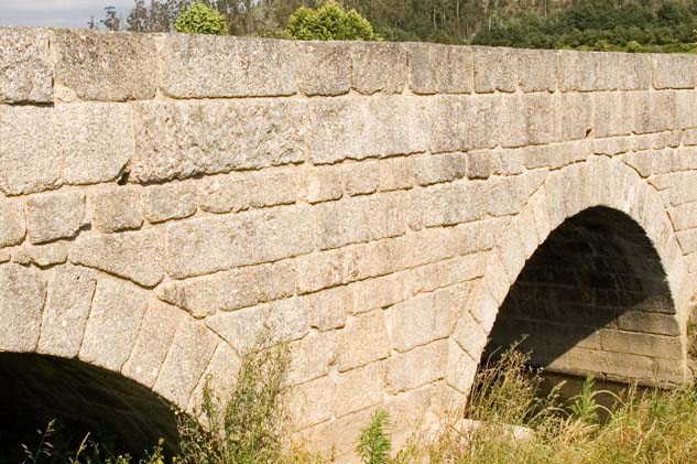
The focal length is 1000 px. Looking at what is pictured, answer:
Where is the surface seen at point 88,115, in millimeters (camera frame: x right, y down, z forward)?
(-990, -445, 3712)

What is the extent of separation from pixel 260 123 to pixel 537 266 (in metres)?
6.14

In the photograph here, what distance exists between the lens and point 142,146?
3.91m

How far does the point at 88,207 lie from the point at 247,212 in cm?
90

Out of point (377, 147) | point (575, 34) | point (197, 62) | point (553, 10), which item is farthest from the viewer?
point (553, 10)

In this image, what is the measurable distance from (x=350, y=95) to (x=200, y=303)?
4.69 ft

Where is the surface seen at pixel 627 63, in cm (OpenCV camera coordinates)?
(212, -129, 776)

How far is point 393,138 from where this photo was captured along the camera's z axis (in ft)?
17.4

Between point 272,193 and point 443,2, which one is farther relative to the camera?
point 443,2

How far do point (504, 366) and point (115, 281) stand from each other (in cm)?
666

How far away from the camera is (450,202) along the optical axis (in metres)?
5.82

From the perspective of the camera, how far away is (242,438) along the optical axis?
434 centimetres

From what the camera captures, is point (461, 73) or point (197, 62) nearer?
point (197, 62)

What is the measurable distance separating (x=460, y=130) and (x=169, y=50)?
91.4 inches

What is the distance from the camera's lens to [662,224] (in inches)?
347

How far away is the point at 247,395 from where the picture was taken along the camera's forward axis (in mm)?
4339

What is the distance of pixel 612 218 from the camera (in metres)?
8.48

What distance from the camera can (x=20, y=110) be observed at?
3.48 meters

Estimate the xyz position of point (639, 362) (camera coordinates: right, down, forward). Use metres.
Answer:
(2.78, 1.24, 9.94)

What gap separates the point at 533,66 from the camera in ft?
21.5

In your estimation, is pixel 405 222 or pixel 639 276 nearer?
pixel 405 222

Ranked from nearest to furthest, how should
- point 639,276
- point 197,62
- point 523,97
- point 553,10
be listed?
point 197,62, point 523,97, point 639,276, point 553,10

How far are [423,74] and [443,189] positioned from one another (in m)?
0.68
